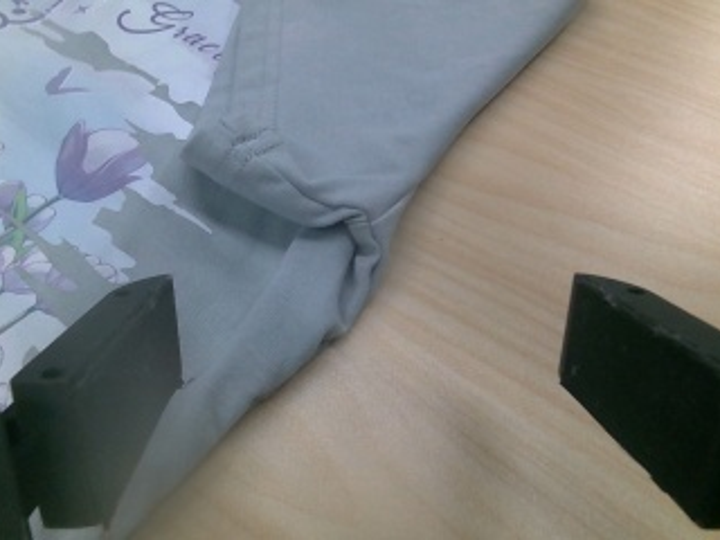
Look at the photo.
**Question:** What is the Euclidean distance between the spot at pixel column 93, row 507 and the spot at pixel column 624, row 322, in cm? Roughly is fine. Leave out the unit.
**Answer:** 8

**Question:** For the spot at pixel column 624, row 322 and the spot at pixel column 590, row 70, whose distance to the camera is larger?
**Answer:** spot at pixel column 590, row 70

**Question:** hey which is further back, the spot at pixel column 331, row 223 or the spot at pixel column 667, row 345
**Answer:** spot at pixel column 331, row 223

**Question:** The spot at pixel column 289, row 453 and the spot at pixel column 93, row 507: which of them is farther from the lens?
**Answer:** spot at pixel column 289, row 453

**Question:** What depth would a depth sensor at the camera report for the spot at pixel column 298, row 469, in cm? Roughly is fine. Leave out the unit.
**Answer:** 13

